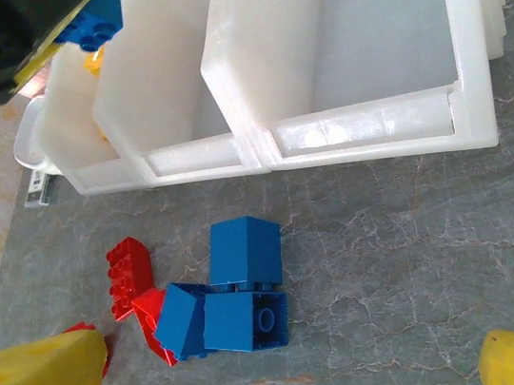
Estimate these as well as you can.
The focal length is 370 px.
### left or right of the gripper, the red lego @ 130,273?
A: right
B: left
B

### Along the gripper's forward direction, how far do the fingertips have left to the red lego @ 130,273?
A: 611 mm
B: 271 mm
C: 181 mm
D: 407 mm
C

